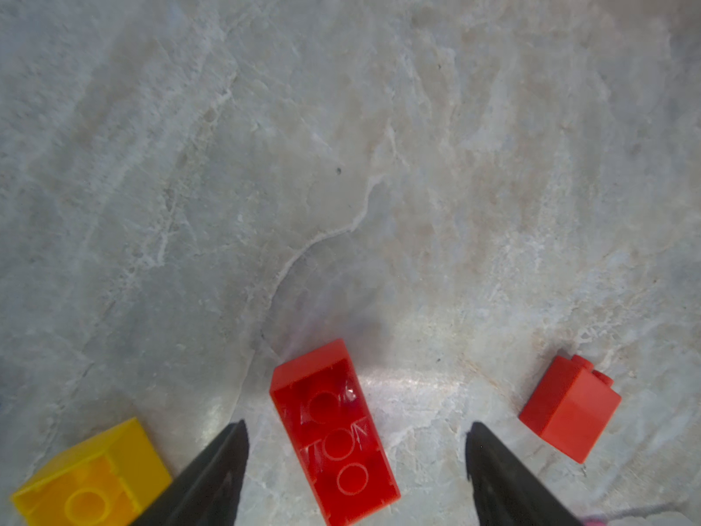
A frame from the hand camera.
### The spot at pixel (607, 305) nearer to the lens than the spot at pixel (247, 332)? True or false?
False.

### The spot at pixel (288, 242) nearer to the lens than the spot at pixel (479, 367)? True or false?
True.

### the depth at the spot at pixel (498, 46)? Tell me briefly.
Close to 5.2 inches.

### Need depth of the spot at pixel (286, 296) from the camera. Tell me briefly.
The depth is 5.0 inches.

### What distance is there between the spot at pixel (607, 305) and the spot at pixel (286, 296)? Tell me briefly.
My estimate is 6.7 inches.

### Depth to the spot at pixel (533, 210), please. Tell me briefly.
About 5.6 inches from the camera.

